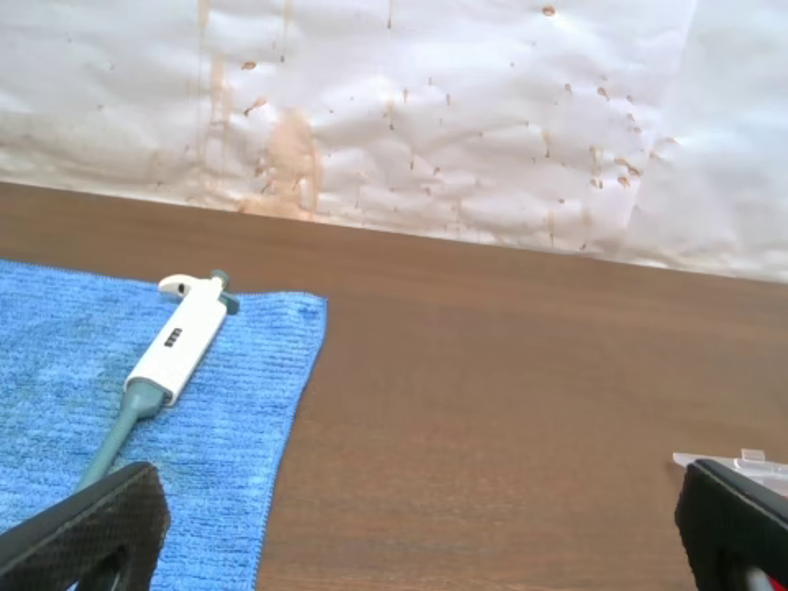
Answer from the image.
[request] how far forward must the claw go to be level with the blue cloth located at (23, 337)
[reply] 22.5 cm
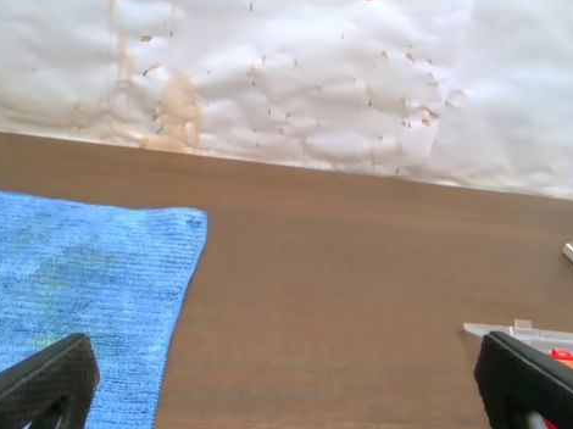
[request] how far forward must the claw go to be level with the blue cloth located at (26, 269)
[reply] 19.5 cm
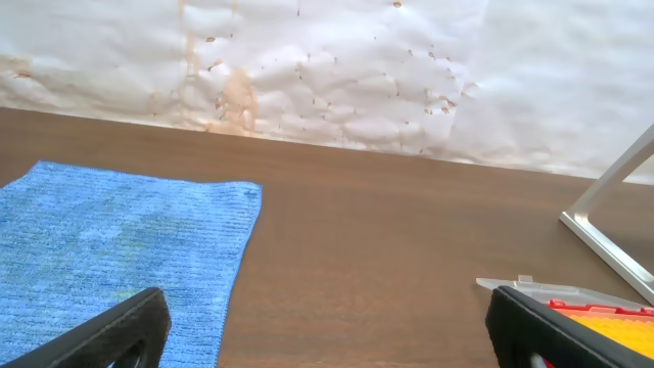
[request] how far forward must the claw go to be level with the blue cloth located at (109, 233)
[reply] 19.6 cm
